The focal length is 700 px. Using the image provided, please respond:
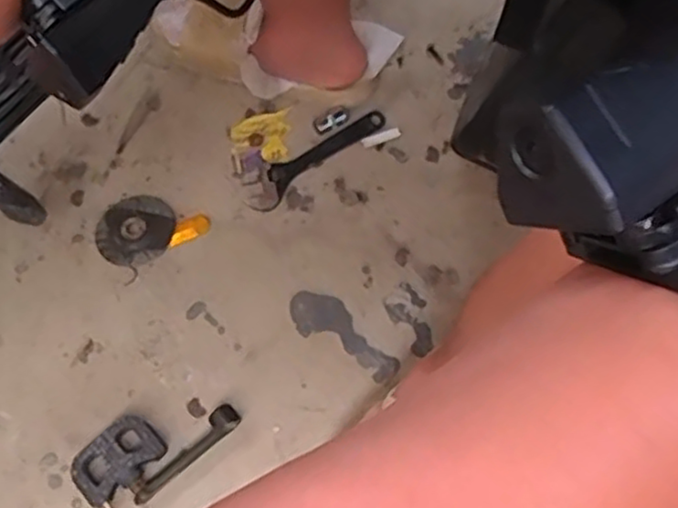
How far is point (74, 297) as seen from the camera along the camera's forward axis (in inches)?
30.64

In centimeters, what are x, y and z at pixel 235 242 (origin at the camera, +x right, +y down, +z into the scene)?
(-12.0, -1.3, 81.1)

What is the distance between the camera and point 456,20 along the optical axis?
3.085ft

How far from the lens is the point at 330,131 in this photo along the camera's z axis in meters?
0.859

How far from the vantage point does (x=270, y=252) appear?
805mm

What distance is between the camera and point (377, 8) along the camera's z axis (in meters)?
0.971

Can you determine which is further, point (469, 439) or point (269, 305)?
point (269, 305)

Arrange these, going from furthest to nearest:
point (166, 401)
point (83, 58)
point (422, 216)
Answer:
point (422, 216)
point (166, 401)
point (83, 58)

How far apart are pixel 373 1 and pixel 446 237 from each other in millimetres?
372

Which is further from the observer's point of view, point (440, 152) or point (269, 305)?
point (440, 152)

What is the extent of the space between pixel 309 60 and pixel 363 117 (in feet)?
0.346

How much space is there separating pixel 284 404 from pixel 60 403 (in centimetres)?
23.4

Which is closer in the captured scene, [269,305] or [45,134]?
[269,305]

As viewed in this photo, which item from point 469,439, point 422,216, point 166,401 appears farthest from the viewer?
point 422,216

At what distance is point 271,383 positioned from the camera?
0.745 metres

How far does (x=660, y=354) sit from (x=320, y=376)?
24.58 inches

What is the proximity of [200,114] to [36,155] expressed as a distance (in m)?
0.204

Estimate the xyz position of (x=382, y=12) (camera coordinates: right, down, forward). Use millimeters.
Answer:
(60, -335, 973)

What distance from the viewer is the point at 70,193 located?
830 mm

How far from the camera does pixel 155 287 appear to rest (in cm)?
78.5

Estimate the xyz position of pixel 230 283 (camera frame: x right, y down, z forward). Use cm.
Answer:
(-12.2, 3.3, 79.0)

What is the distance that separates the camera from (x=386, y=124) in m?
0.872

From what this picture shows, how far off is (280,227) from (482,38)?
0.378 m
